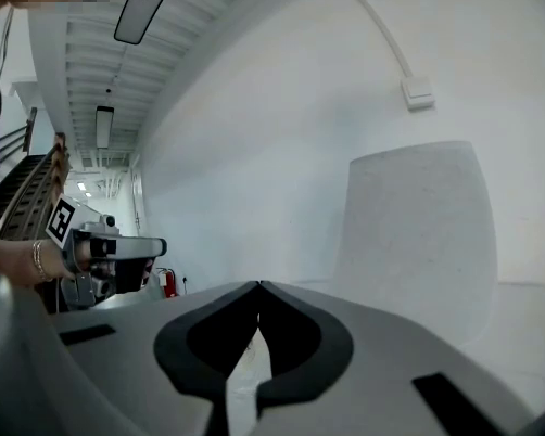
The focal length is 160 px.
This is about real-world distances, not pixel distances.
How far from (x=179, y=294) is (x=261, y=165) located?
1880 millimetres

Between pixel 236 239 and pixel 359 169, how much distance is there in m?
0.845

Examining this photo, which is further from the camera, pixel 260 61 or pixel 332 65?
pixel 260 61

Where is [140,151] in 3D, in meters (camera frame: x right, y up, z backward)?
(-2.177, 1.067, -2.118)

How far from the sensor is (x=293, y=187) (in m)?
0.650

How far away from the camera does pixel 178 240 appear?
4.805 feet

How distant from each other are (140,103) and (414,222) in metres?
2.867

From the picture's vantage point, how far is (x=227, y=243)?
980 millimetres

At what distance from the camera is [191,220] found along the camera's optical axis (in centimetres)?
122.9

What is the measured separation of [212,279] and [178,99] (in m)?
1.603

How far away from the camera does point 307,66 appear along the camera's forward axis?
499 mm

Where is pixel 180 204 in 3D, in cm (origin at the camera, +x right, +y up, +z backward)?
(-80.2, 10.9, -131.7)

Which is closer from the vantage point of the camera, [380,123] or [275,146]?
[380,123]

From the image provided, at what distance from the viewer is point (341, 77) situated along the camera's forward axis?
1.459 ft

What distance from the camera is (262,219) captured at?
78.0cm

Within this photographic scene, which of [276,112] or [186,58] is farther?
[186,58]

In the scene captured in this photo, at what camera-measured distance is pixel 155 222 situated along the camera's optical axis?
6.297 ft
